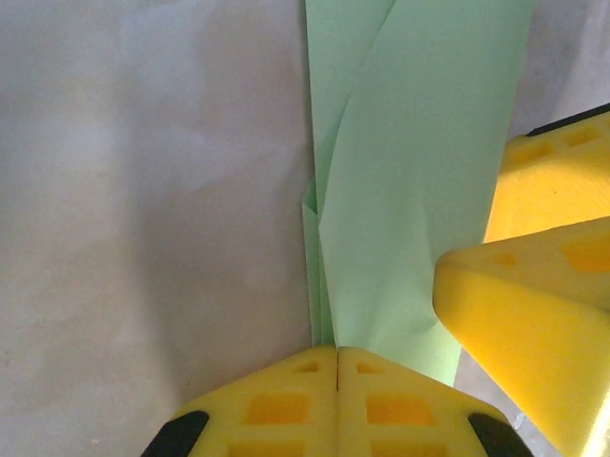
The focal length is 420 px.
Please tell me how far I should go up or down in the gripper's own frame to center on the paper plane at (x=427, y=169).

Move 38 mm up.

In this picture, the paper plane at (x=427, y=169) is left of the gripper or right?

Hmm, right.

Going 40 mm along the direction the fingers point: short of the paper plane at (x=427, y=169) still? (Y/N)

N.

